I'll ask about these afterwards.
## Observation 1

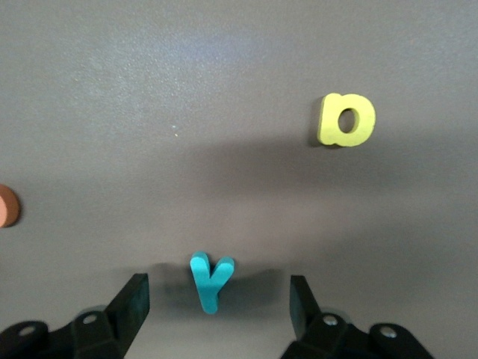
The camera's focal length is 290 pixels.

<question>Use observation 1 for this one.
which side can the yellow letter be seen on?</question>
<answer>right</answer>
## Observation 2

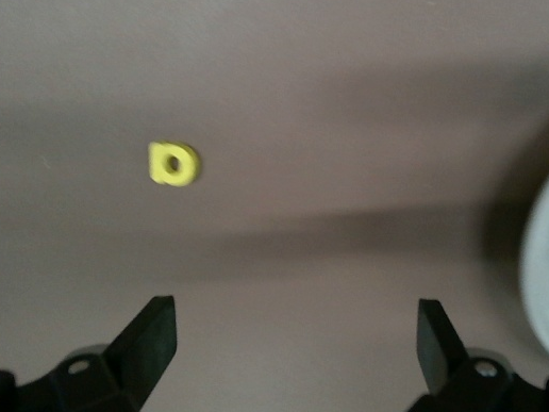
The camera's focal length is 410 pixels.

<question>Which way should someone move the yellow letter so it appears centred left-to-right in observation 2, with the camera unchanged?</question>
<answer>right</answer>
